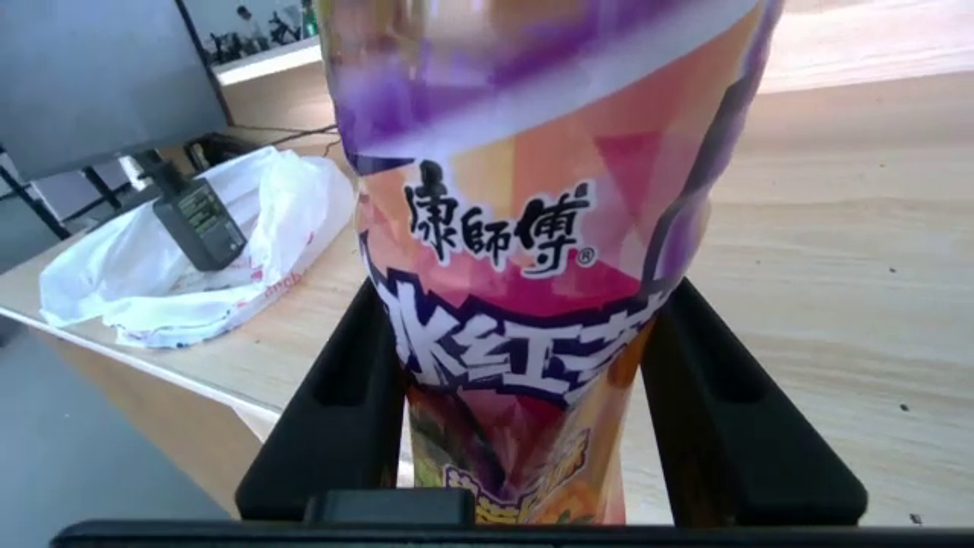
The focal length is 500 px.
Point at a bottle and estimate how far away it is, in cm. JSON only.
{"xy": [198, 221], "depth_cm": 57.2}
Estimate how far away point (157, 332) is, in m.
0.51
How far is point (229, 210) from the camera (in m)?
0.64
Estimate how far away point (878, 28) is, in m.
0.47
